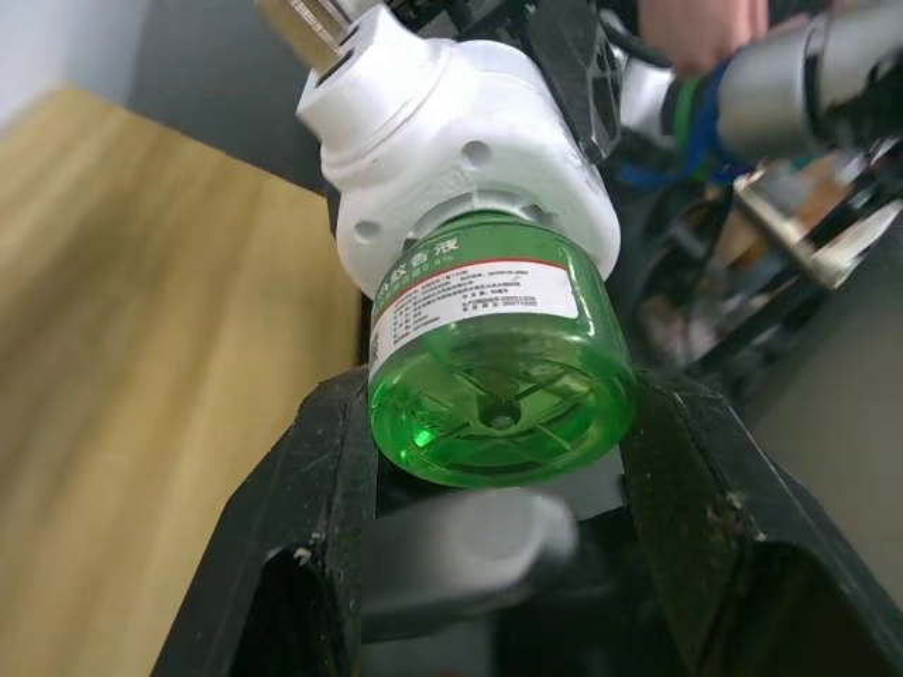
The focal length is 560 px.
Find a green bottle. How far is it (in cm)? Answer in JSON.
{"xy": [502, 387], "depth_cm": 8.2}
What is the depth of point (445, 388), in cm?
8.2
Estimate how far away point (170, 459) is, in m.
0.334
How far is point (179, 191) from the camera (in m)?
0.501
